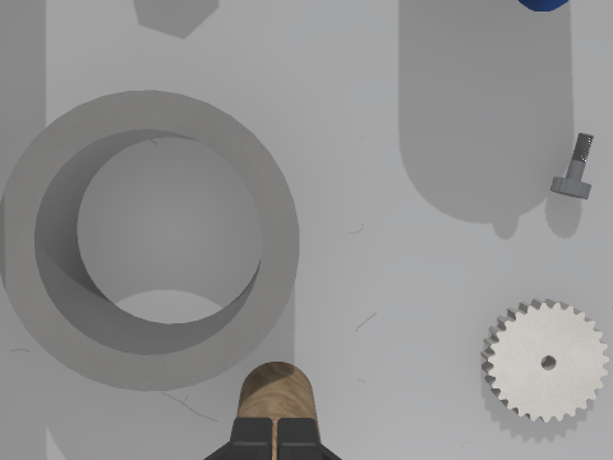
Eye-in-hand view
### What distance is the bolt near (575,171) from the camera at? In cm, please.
Approximately 26.5 centimeters.

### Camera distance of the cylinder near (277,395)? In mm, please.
I'd say 232 millimeters.

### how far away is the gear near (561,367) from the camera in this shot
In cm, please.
It's about 27.2 centimeters away.

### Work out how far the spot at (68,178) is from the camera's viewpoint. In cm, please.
Depth: 23.5 centimeters.

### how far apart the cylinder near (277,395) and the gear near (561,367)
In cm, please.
Looks like 11.9 centimeters.

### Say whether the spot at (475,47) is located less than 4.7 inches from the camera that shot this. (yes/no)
No

